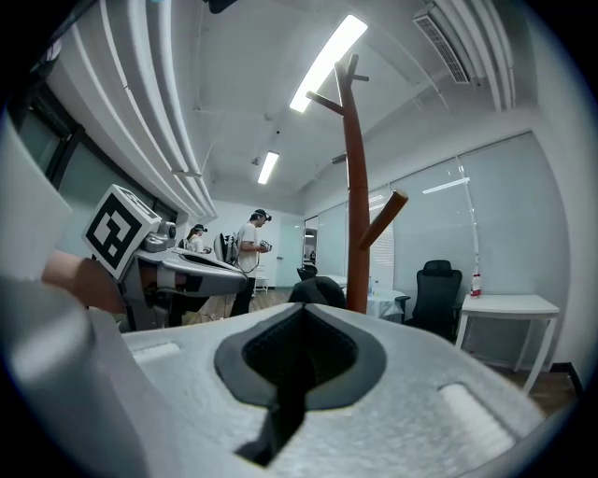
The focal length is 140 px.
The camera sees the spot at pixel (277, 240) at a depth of 4580 mm.
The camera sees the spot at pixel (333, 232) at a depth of 3336 mm.
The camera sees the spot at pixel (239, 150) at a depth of 2864 mm.
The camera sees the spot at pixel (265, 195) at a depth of 4543 mm.
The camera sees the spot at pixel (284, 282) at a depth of 4561 mm.
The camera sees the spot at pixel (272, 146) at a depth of 2778 mm.
